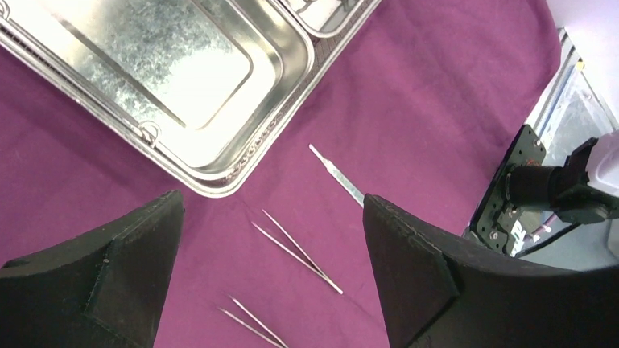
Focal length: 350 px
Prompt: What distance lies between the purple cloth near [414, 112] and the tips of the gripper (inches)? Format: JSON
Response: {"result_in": 13.3}

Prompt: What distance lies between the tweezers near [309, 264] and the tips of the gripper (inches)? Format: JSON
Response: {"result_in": 9.0}

